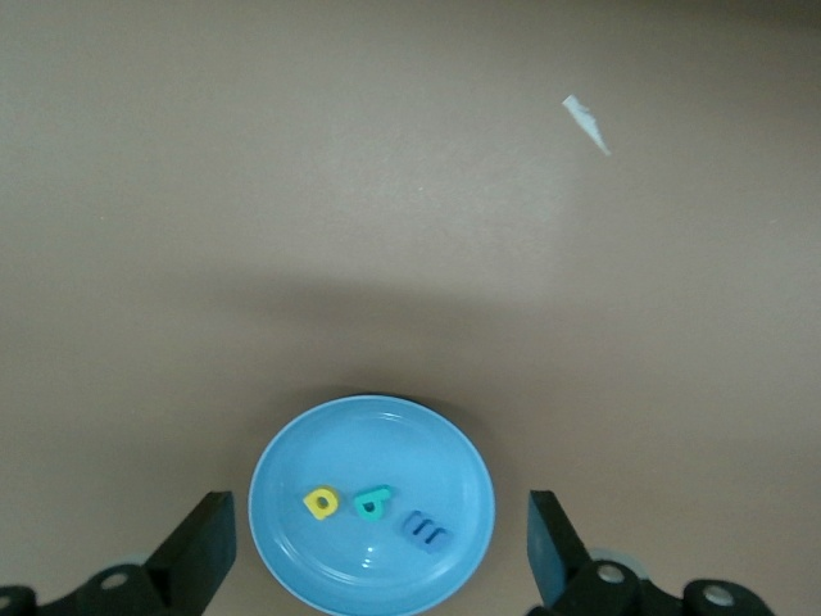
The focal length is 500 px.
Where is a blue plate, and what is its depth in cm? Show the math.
Location: (398, 487)
Endpoints: (249, 505), (494, 505)
Span in pixels = 494 - 249 = 245 px
Real span ≈ 20.0 cm
Depth = focal length · real span / span in pixels = 500 · 20.0 / 245 = 40.8 cm
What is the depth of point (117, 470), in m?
0.423
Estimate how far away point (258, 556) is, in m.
0.436
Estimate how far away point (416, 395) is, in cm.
41.6
